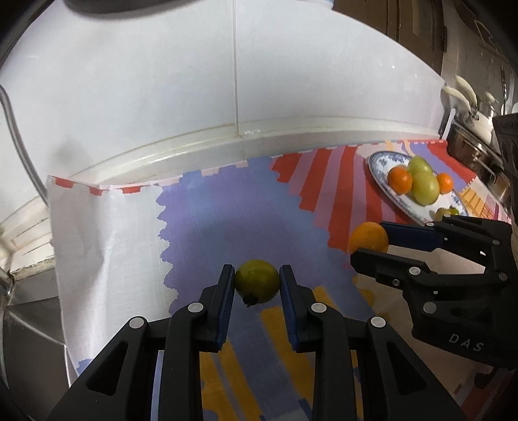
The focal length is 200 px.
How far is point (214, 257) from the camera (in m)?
0.173
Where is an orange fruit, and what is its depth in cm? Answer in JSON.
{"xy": [367, 236], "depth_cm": 12.4}
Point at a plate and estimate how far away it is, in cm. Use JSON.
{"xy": [382, 168], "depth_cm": 26.9}
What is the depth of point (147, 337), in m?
0.062
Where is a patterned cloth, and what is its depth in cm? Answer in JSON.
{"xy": [200, 226], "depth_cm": 19.6}
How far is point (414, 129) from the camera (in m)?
0.363
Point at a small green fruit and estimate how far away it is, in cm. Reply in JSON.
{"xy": [257, 280], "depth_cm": 11.0}
